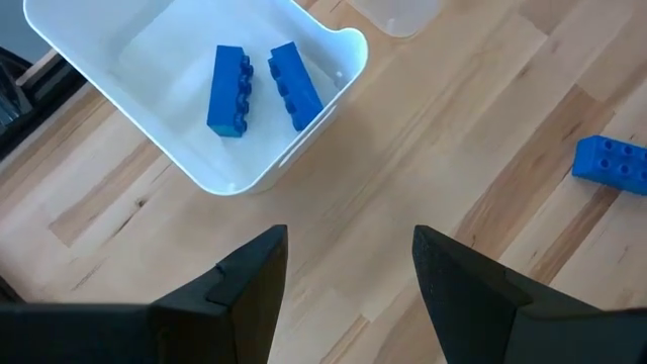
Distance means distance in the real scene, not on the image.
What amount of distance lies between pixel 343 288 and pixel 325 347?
0.05m

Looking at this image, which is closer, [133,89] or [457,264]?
[457,264]

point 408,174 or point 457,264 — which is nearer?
point 457,264

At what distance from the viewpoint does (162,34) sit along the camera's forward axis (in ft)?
0.94

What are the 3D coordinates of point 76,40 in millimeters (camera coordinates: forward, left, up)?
(240, 185, 107)

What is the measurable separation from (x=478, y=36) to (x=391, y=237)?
19.7 cm

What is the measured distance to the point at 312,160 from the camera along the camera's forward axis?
27.7 cm

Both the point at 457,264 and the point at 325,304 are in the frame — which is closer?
the point at 457,264

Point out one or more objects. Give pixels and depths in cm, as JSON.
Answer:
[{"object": "blue bin", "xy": [334, 51], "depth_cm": 24.6}]

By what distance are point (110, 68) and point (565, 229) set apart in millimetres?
407

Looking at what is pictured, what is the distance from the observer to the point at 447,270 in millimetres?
83

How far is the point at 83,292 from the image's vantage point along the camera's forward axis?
0.850 feet

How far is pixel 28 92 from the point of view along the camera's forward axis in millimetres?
262

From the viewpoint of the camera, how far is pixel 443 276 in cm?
8.5

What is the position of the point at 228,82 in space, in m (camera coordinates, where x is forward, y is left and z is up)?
(0.248, 0.073, 0.078)

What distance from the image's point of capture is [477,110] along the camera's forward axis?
0.932 ft

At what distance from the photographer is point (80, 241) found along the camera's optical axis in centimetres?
26.4
